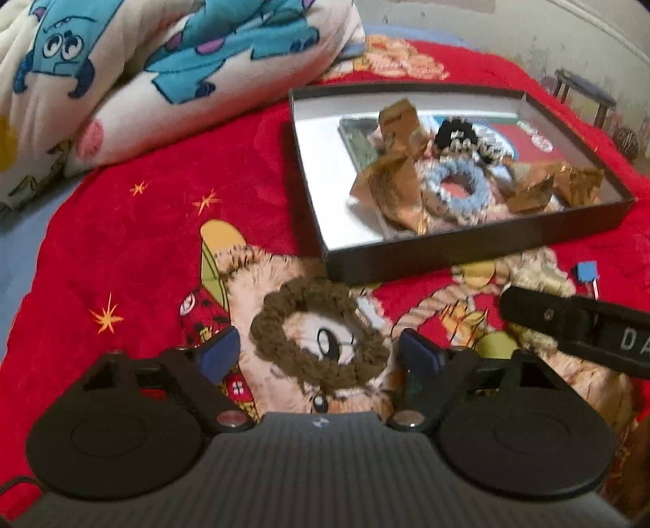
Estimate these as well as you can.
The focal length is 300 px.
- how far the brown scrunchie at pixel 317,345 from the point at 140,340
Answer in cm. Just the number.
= 10.8
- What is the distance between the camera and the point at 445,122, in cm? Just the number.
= 24.6
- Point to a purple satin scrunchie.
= Not found
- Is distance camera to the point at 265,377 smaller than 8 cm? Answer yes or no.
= No
